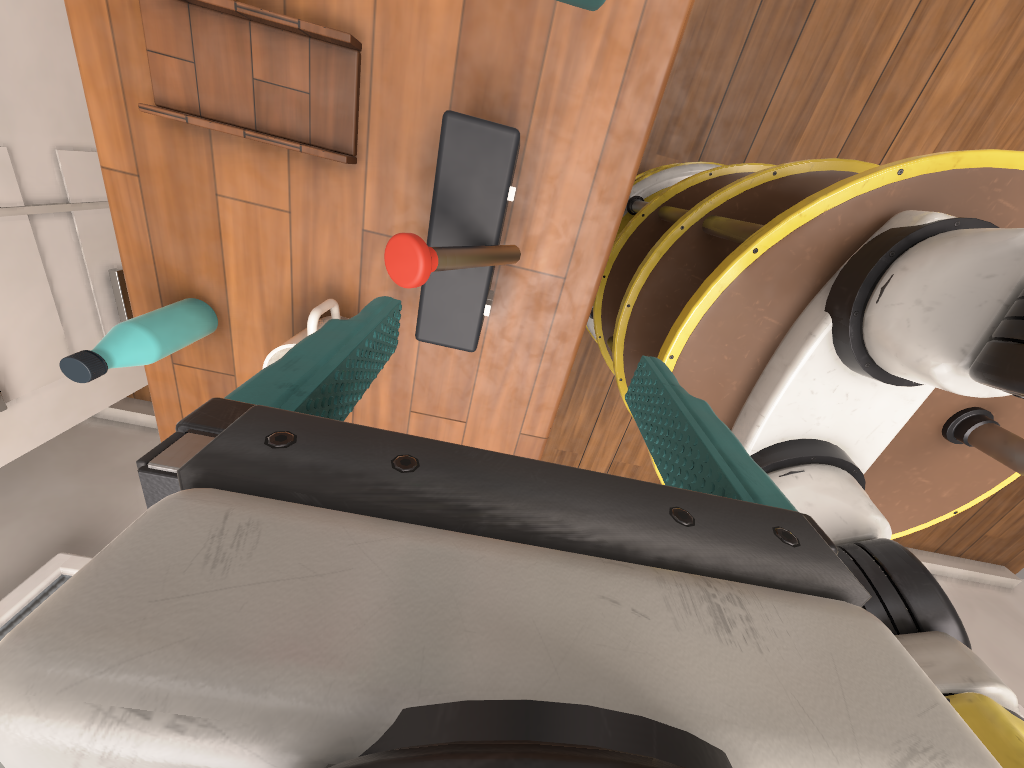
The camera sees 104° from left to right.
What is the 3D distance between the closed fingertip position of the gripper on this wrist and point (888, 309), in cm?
40.9

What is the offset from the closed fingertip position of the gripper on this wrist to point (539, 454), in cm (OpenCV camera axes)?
(4.3, 13.4, 48.6)

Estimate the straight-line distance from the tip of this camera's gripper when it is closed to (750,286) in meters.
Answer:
0.397

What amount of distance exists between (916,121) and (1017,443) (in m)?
1.174

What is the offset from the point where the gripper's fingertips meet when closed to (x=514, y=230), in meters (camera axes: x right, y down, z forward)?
(0.000, -0.180, 0.322)

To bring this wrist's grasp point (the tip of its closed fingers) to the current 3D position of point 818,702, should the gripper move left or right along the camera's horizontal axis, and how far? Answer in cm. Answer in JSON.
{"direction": "right", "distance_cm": 3.3}

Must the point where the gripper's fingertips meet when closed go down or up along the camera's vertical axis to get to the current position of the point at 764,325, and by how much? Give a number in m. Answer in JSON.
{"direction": "up", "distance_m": 0.055}

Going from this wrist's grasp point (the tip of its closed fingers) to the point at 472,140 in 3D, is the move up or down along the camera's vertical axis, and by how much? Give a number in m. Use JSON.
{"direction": "up", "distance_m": 0.200}

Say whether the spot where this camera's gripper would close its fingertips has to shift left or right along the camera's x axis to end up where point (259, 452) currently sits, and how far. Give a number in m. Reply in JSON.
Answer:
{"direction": "left", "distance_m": 0.043}

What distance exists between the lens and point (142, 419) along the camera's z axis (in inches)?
60.72

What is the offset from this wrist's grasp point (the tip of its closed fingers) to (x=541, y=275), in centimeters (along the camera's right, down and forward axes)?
(3.6, -13.0, 34.8)

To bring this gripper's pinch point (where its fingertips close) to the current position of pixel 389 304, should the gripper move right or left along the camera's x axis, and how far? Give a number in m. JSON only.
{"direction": "left", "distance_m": 0.054}

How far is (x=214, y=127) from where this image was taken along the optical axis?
0.432 m

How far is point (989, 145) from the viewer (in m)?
1.150

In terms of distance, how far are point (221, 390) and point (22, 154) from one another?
31.21 inches

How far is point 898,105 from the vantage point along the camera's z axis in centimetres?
111.0

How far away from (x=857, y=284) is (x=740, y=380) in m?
0.158

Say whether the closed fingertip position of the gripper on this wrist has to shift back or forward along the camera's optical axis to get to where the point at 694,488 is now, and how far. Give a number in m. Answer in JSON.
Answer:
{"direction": "back", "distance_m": 0.063}

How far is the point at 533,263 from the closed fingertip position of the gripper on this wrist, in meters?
0.371

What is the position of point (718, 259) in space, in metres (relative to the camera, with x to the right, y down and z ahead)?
(0.343, -0.207, 0.662)
